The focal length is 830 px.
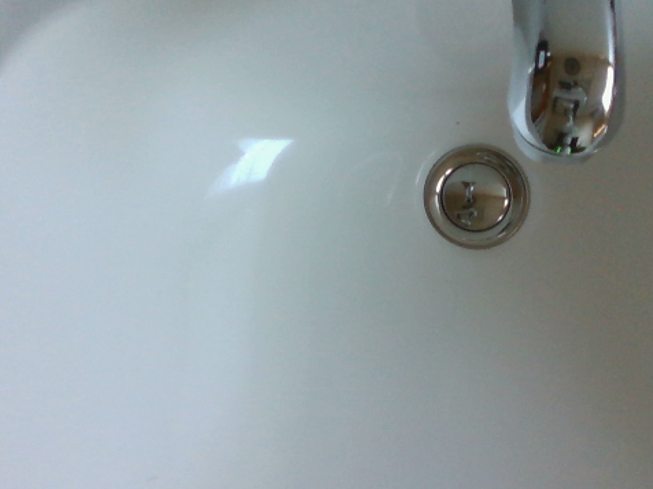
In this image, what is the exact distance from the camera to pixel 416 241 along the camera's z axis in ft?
1.16

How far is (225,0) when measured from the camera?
0.33 metres

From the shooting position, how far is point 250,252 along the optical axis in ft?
1.15

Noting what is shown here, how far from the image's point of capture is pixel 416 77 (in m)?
0.34

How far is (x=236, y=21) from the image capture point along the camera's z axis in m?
0.33

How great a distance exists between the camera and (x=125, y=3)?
12.86 inches
